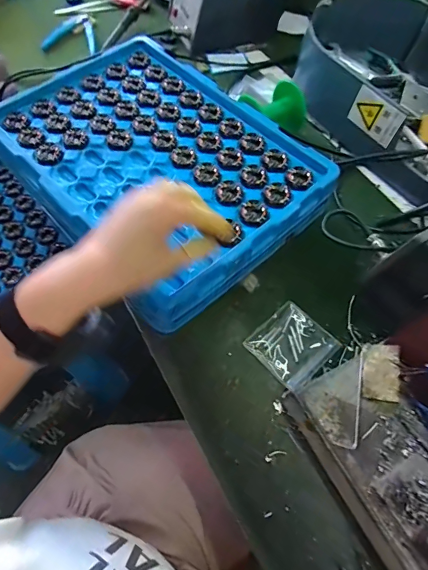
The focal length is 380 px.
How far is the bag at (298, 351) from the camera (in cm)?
40.2
